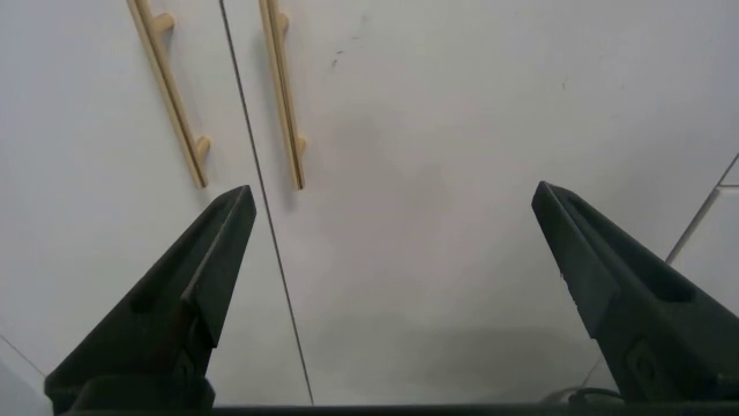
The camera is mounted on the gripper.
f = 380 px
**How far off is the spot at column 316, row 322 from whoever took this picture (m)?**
0.457

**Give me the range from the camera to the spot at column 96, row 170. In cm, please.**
30.9

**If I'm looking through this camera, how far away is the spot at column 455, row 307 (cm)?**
43.8

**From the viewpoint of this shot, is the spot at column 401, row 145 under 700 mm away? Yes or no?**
yes

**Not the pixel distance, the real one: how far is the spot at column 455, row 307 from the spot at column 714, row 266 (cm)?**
27.0

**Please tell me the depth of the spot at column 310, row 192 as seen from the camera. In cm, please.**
32.4

